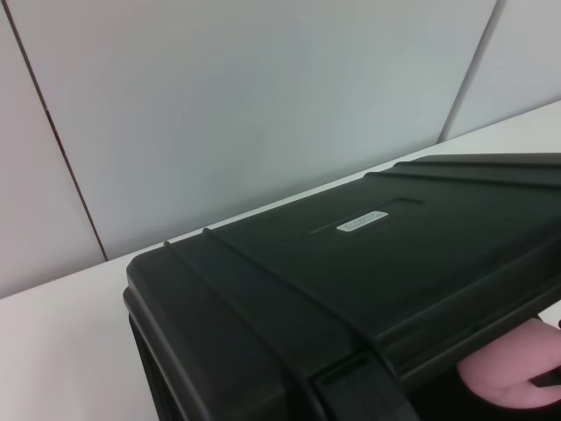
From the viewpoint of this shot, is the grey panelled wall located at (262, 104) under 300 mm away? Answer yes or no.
no

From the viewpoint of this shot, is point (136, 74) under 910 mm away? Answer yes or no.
yes

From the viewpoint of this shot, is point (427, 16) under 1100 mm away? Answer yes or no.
yes

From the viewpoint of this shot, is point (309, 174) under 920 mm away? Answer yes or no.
yes

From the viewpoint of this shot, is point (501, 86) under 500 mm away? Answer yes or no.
no

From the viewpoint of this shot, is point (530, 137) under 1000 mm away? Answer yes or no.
yes

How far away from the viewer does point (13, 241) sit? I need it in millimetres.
438

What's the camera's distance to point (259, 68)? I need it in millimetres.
424

